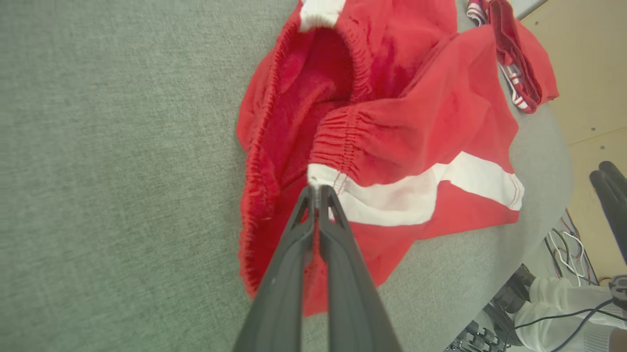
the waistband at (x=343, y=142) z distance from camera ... 0.123 m.
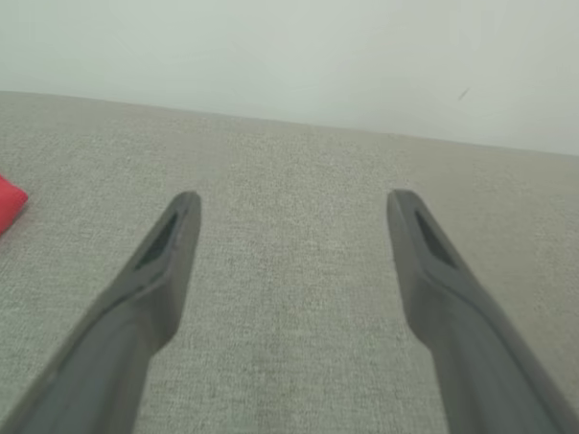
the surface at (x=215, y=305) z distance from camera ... 0.242 m.
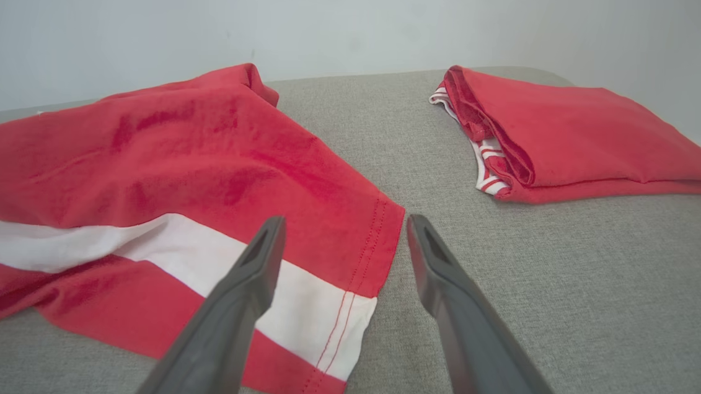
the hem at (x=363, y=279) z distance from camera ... 0.171 m.
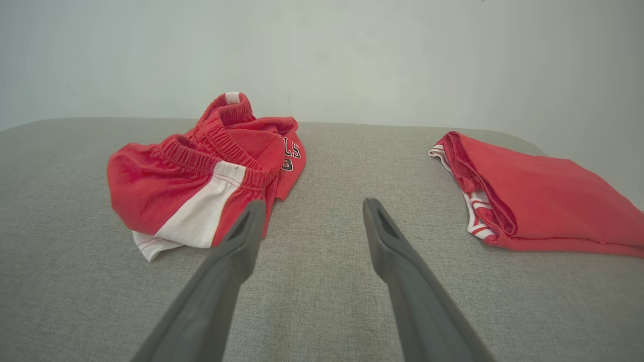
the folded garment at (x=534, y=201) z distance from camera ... 0.223 m.
